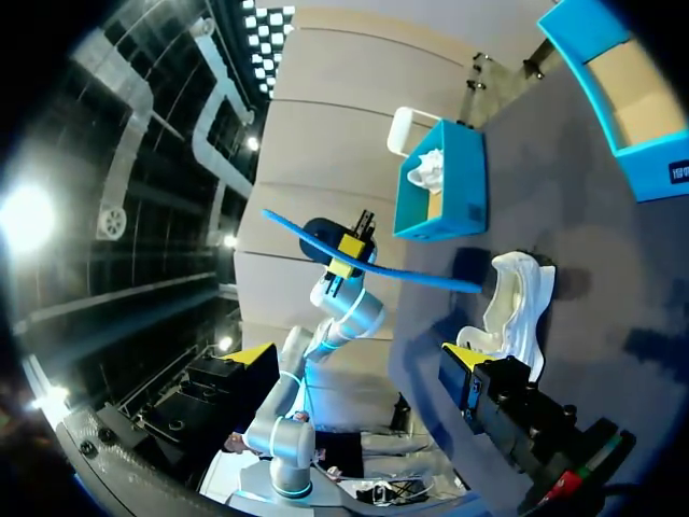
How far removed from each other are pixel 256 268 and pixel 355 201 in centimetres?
103.3

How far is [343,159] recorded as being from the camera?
1862mm

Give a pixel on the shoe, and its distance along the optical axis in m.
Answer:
(517, 307), 0.287 m

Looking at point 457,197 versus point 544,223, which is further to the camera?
point 457,197

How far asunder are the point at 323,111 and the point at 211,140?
144.86 inches

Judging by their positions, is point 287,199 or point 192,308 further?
point 192,308

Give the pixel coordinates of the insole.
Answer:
[378,270]

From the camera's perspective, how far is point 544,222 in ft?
1.071

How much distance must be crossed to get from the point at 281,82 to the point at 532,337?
235.5 cm

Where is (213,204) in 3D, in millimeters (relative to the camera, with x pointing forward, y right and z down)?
(4401, -3437, -1427)

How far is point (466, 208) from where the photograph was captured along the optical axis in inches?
19.77

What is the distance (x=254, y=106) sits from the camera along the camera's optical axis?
415.4cm

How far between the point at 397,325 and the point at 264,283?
1.253m

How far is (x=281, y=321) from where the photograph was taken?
2.020 m

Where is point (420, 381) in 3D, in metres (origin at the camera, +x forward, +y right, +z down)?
(0.729, 0.220, 0.426)

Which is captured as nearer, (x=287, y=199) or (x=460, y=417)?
(x=460, y=417)

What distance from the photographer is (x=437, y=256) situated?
0.769m

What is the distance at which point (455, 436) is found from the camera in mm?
443

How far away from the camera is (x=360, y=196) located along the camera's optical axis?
1999 millimetres
